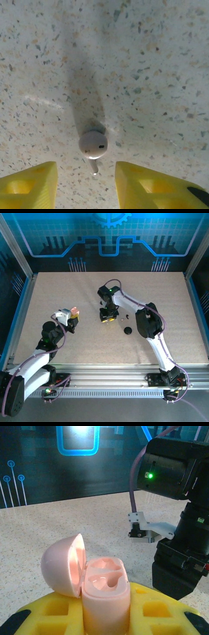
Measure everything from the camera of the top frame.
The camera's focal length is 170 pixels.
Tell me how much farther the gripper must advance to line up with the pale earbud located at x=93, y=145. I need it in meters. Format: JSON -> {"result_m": 0.008}
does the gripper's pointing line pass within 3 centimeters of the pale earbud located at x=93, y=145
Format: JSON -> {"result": true}
